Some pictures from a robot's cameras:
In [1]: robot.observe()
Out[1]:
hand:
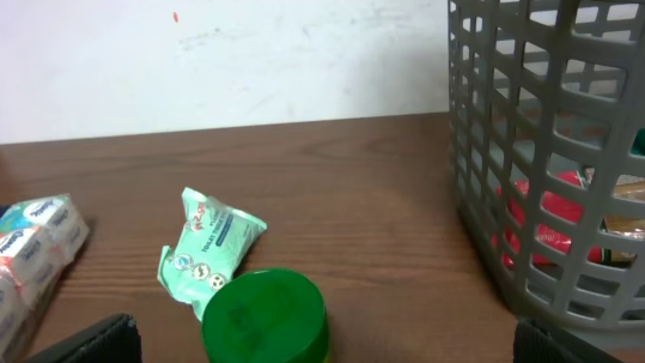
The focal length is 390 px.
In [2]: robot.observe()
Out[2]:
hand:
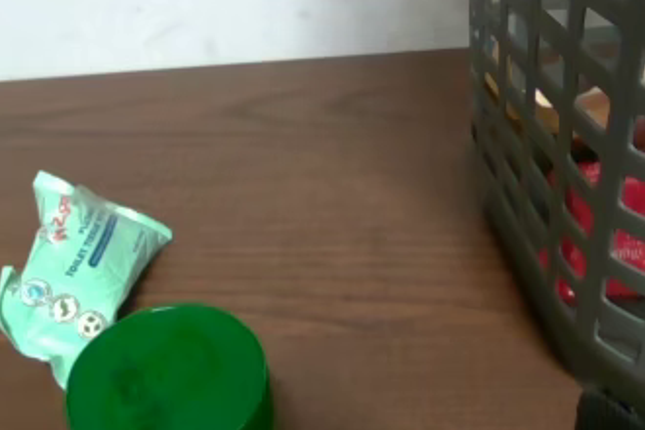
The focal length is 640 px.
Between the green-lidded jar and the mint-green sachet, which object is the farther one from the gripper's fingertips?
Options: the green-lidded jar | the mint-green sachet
the mint-green sachet
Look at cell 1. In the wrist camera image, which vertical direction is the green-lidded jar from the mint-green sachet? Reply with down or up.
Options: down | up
down
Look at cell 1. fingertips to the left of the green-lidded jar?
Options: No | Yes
No
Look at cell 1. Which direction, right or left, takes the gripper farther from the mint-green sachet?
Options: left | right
right
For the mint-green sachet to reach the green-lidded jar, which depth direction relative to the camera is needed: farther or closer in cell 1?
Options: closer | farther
closer
